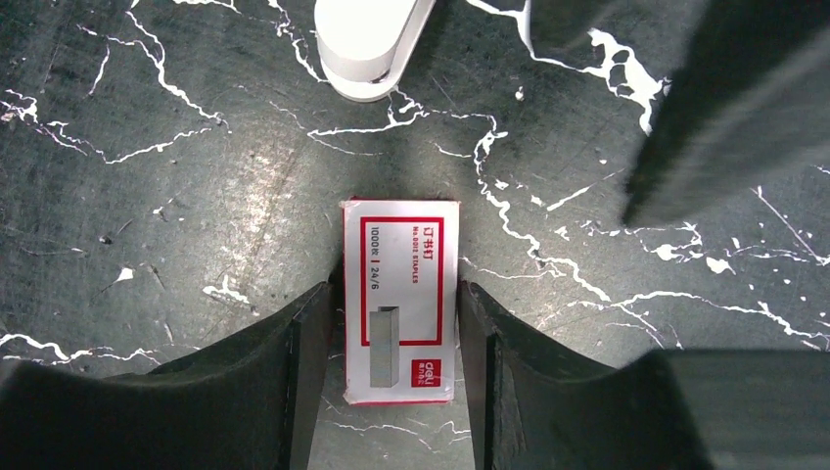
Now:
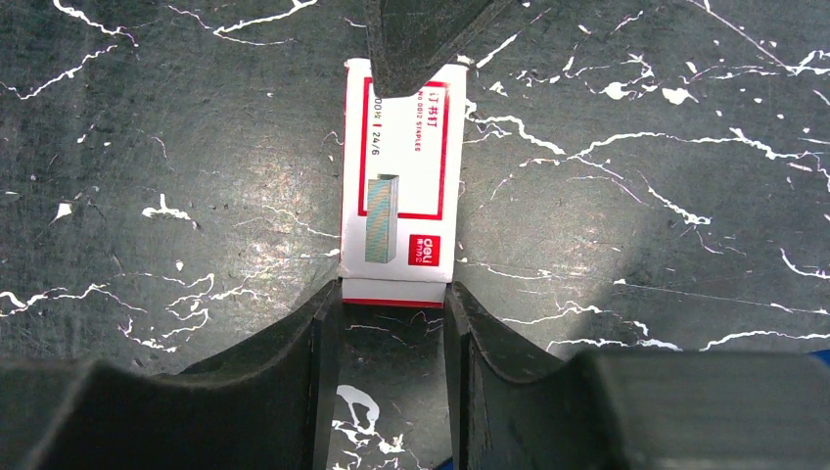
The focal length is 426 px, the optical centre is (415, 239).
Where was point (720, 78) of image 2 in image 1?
[758, 257]
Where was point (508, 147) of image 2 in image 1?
[560, 287]
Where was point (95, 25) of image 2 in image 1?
[194, 109]
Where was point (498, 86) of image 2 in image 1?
[563, 231]
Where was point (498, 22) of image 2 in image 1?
[575, 173]
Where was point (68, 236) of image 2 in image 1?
[125, 299]
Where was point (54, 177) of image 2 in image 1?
[123, 242]
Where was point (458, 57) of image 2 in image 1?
[532, 198]
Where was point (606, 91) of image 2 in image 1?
[657, 251]
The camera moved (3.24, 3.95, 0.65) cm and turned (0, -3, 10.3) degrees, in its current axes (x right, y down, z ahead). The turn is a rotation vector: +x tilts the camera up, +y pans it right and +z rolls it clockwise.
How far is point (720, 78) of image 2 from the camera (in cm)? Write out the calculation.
Match in image 1: (758, 257)
Lens distortion: small
With the camera's turn undone = (758, 257) rotated by (0, 3, -10.3) degrees = (794, 191)
Disparity in y = 191 − 78 = 113 px
Pixels from centre = 191 − 239 = -48 px
Depth = (focal length × move down − pixels from centre × move ahead) / disparity = (426 × 3.95 − (-48) × 0.65) / 113 = (1682.7 − (-31.2)) / 113 = 1713.9 / 113 = 15.2 cm
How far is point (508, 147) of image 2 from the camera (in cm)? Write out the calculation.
Match in image 1: (560, 287)
Lens distortion: small
With the camera's turn undone = (560, 287) rotated by (0, 3, -10.3) degrees = (592, 259)
Disparity in y = 259 − 147 = 112 px
Pixels from centre = 259 − 239 = 20 px
Depth = (focal length × move down − pixels from centre × move ahead) / disparity = (426 × 3.95 − 20 × 0.65) / 112 = (1682.7 − 13) / 112 = 1669.7 / 112 = 14.9 cm
